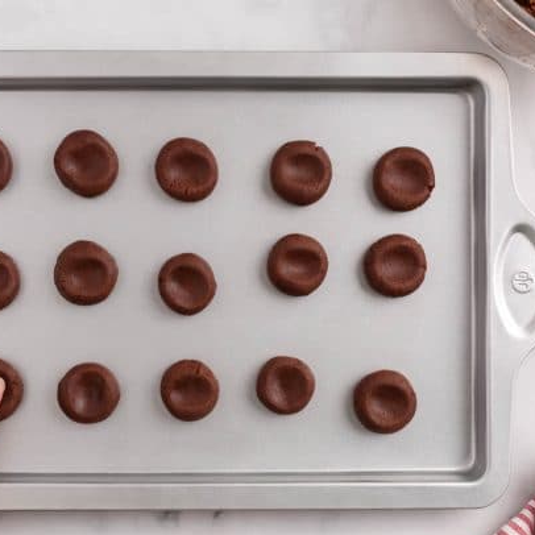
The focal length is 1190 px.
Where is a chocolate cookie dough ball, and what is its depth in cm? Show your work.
Location: (86, 164)
Opposite edges: (69, 135), (103, 193)
Size in the image = sqrt((103 - 69)^2 + (193 - 135)^2) = 67 px
Physical size ≈ 4.1 cm
Distance from the camera = focal length * physical size / size in the image = 1190 * 4.1 / 67 = 72.8 cm
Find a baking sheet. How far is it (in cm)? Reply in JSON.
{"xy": [237, 243], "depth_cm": 73.3}
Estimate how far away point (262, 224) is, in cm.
73.4
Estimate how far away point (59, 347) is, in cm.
73.0
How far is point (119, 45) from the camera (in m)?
0.741
